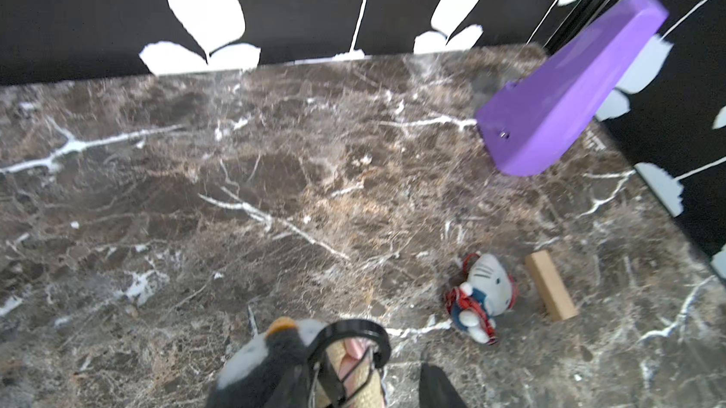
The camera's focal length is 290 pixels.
The depth at the wooden block seen at column 552, row 290 is 339 mm.
The left-right offset of the wooden block seen at column 552, row 290 with respect to the end effector is 219 mm right.
